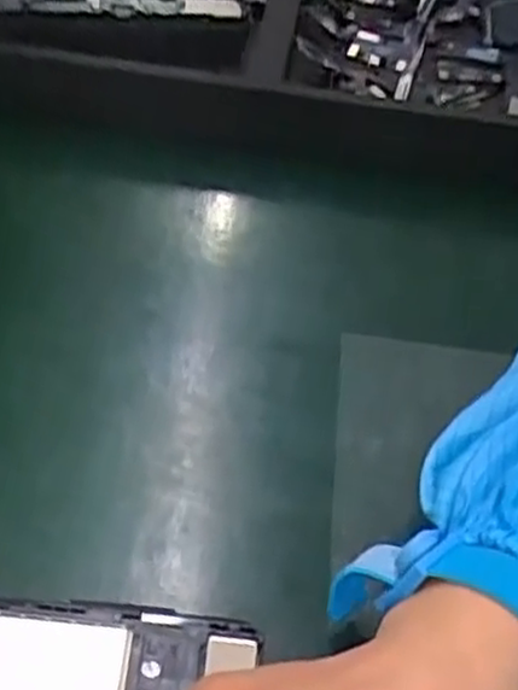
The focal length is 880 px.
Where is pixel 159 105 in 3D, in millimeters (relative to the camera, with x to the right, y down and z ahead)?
(-56, -131, 510)

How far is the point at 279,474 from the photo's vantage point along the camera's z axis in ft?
1.211

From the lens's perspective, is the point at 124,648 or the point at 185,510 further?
the point at 185,510

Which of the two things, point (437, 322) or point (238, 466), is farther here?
point (437, 322)

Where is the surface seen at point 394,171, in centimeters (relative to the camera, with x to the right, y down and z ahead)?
(7.4, -9.4, 51.6)

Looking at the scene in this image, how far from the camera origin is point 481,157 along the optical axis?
0.502 meters

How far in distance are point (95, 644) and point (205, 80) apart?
0.325 meters

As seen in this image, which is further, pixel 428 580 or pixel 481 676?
pixel 428 580

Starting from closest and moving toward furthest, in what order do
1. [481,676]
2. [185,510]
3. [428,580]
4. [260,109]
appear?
[481,676]
[428,580]
[185,510]
[260,109]

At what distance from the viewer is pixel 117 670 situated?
277mm

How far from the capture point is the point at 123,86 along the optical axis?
0.505 m

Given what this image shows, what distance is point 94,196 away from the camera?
1.625ft

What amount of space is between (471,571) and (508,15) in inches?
17.88

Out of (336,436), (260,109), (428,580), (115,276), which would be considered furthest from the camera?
(260,109)

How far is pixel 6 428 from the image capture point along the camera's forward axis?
14.52 inches

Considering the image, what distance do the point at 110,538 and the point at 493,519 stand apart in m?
0.146

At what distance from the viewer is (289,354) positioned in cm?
42.0

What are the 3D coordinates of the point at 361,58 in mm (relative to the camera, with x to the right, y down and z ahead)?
(61, -171, 570)

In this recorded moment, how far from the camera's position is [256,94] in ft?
1.637

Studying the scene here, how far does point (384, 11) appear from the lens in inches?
24.25

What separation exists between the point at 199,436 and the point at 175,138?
0.700 feet

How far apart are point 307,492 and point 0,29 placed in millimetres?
321

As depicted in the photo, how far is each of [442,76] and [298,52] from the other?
0.090 m
